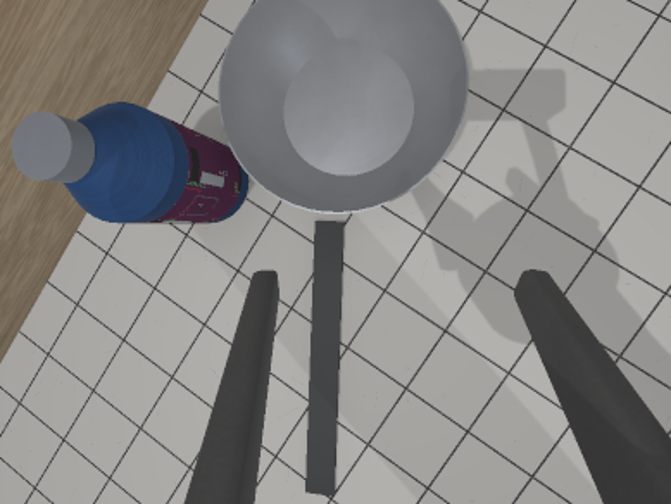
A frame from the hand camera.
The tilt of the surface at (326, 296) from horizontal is 0°.
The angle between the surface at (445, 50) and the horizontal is 65°.
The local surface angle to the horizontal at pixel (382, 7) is 57°.
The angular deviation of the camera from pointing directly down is 10°.
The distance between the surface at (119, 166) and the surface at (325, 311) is 17.6 centimetres.
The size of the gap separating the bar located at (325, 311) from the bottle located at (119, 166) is 6.1 centimetres.
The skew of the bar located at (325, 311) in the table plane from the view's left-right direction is 88°.
